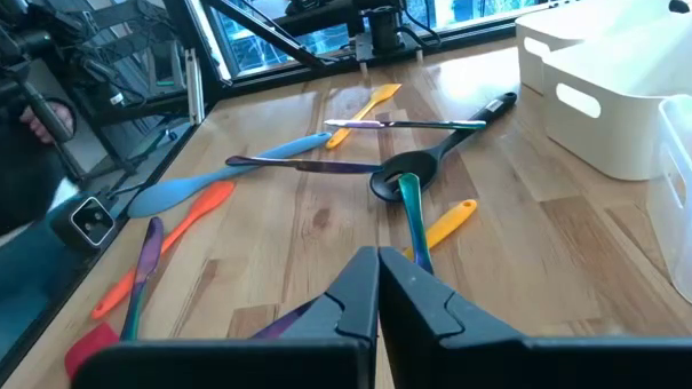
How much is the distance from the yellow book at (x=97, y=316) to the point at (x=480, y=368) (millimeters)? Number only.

yellow book not found

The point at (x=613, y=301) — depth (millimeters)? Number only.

235

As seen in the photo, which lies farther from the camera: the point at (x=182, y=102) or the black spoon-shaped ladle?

point at (x=182, y=102)

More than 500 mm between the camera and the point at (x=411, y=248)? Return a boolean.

false

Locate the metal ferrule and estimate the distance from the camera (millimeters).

no metal ferrule visible

